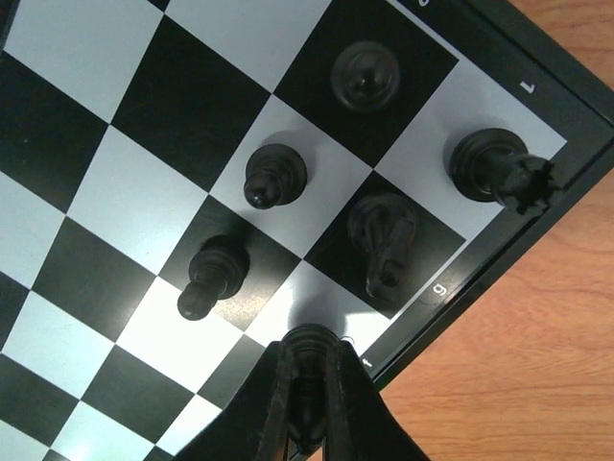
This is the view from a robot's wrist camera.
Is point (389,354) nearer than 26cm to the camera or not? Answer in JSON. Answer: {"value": true}
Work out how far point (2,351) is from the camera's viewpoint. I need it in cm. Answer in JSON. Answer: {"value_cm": 13.0}
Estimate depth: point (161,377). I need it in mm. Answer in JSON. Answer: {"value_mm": 126}
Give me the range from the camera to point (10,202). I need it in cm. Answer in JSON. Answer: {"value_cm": 11.0}
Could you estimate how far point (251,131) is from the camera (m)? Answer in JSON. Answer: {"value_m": 0.096}
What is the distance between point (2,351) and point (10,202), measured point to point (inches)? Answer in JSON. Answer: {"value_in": 2.3}
